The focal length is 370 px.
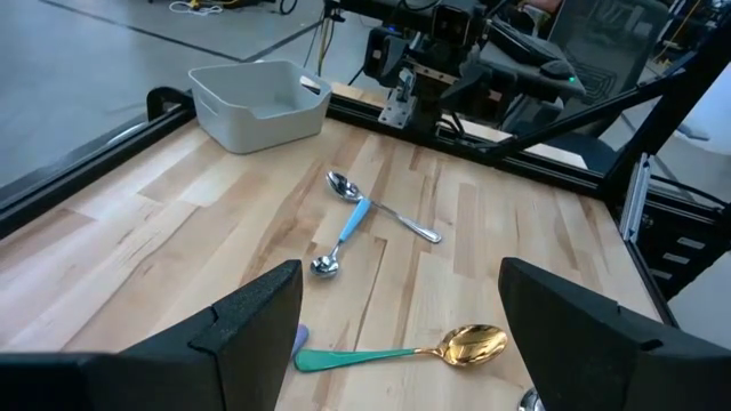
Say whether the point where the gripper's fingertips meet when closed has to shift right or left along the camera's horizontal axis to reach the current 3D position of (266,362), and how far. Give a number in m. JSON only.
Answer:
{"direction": "left", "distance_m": 0.032}

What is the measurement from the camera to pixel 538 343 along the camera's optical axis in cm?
8.6

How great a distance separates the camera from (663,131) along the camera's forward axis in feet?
1.907

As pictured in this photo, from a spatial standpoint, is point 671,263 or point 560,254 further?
point 671,263

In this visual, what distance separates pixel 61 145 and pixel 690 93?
2374 mm

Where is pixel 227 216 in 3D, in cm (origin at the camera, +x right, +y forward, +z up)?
(-17.1, 44.8, -0.9)

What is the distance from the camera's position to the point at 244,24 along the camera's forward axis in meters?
3.873

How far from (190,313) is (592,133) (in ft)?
6.485

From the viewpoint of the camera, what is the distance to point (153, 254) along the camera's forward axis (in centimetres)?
38.3

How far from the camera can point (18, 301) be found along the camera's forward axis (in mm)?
316

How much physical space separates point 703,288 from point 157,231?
2244 millimetres

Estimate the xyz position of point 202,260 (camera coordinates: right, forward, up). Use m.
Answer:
(-0.176, 0.390, -0.055)

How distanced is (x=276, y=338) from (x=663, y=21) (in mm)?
2033

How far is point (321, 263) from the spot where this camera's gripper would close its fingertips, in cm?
30.4

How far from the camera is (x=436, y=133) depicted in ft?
2.288

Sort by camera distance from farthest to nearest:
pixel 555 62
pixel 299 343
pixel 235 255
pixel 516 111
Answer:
pixel 516 111, pixel 555 62, pixel 235 255, pixel 299 343

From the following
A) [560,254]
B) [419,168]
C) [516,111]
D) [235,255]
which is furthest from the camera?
[516,111]

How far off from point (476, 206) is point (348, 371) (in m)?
0.345

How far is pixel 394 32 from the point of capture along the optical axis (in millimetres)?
454

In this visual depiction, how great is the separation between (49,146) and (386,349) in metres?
2.181

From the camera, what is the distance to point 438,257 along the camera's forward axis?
1.536 ft

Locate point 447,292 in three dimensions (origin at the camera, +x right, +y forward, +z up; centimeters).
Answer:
(9.0, 42.6, -9.6)

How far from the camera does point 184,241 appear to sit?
40.4cm

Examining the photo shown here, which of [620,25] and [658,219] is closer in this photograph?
[658,219]

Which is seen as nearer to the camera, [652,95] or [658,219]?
[652,95]

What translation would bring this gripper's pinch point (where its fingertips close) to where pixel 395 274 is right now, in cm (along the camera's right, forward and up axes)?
(2.1, 32.1, -5.7)

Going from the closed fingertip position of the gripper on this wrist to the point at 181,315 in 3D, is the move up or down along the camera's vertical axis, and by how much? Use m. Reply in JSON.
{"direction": "down", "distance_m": 0.079}
